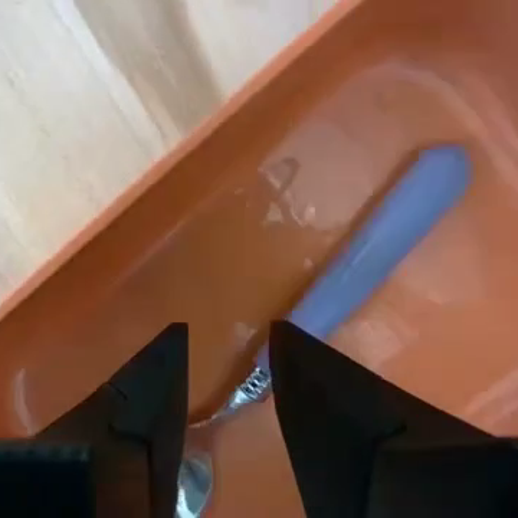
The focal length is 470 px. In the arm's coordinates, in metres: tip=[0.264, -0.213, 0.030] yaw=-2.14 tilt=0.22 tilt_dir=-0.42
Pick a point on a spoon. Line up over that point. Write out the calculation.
Spoon: at (429, 189)
Going straight down, the gripper lands at: (229, 311)
Gap right in the image ≈ 0.057 m
Gap up in the image ≈ 0.037 m
Image right, in the arm's axes = (cos(yaw), sin(yaw)) = (cos(-2.14), sin(-2.14)) = (-0.539, -0.842)
Image up, in the arm's axes = (-sin(yaw), cos(yaw)) = (0.842, -0.539)
Move = gap right × image right + gap up × image up = 0.057 × (-0.539, -0.842) + 0.037 × (0.842, -0.539) = (0.000, -0.068) m
Target = tip + move = (0.264, -0.213) + (0.000, -0.068) = (0.264, -0.281) m
Length of the move = √(0.000² + (-0.068)²) = 0.068 m
Lined up before the move (within 0.02 m)? 0.068 ≥ 0.02, so no
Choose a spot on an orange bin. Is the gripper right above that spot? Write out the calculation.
Orange bin: at (502, 323)
Going straight down, the gripper lands at: (229, 311)
Gap right in the image ≈ 0.085 m
Gap up in the image ≈ -0.004 m
Image right, in the arm's axes = (cos(yaw), sin(yaw)) = (cos(-2.14), sin(-2.14)) = (-0.539, -0.842)
Image up, in the arm's axes = (-sin(yaw), cos(yaw)) = (0.842, -0.539)
Move = gap right × image right + gap up × image up = 0.085 × (-0.539, -0.842) + (-0.004) × (0.842, -0.539) = (-0.049, -0.069) m
Target = tip + move = (0.264, -0.213) + (-0.049, -0.069) = (0.215, -0.282) m
Length of the move = √((-0.049)² + (-0.069)²) = 0.085 m
Lined up (within 0.02 m)? 0.085 ≥ 0.02, so no
